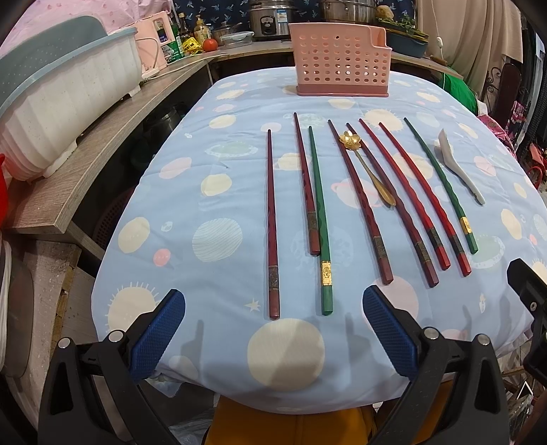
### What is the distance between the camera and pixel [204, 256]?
0.180 meters

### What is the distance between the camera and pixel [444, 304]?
0.124 meters

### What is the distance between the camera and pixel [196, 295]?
0.159 meters

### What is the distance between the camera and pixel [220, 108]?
0.365 meters

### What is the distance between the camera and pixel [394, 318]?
0.077 meters

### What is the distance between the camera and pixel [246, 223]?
0.195 meters

